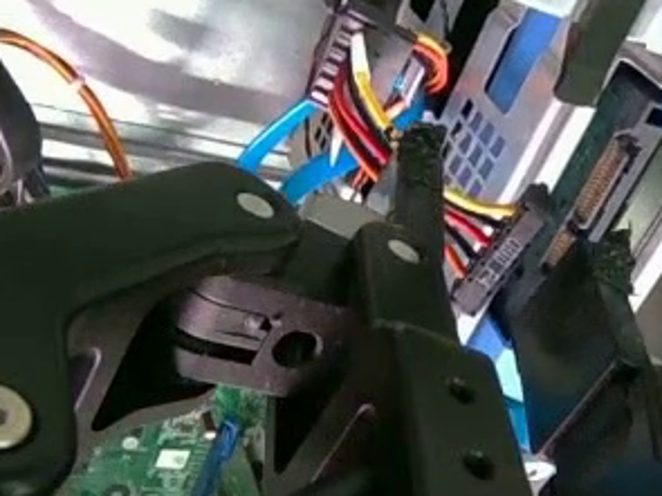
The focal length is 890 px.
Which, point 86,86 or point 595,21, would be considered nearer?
point 595,21

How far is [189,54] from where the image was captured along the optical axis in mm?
316

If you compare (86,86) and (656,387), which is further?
(86,86)

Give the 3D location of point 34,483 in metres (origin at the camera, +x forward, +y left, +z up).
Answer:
(0.066, 0.021, -0.017)

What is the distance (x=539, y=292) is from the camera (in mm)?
149

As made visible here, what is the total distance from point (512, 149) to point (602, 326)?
90 millimetres

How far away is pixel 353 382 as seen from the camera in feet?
0.326

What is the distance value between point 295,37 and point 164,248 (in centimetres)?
23.9

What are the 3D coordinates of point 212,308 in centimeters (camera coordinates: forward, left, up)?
(10.5, 1.4, -0.7)

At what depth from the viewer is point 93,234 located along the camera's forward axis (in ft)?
0.304

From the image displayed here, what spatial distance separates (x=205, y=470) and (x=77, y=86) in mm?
196

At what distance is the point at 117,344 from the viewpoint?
0.307ft

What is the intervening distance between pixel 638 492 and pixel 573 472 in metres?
0.017

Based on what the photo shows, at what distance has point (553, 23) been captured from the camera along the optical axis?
8.17 inches

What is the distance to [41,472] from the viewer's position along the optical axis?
0.066m

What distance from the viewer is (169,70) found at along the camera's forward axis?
317 millimetres

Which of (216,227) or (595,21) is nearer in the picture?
(216,227)
